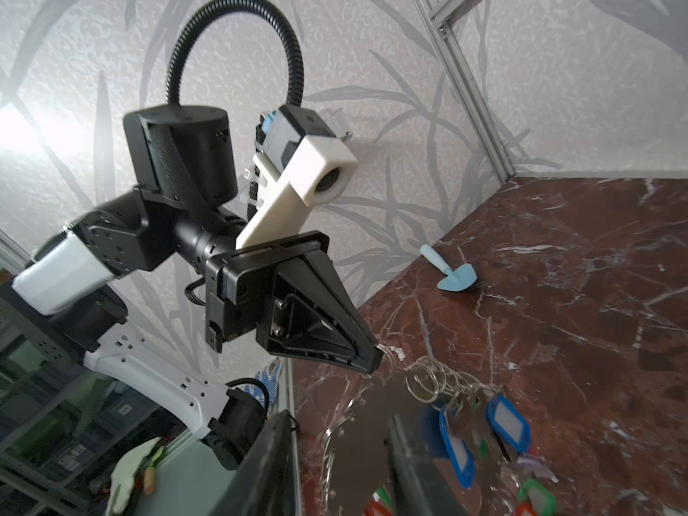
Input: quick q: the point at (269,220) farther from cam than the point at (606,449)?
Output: No
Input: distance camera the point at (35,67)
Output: 54.5 centimeters
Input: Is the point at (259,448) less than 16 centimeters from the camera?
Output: Yes
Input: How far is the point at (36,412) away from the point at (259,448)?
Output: 279.0 centimeters
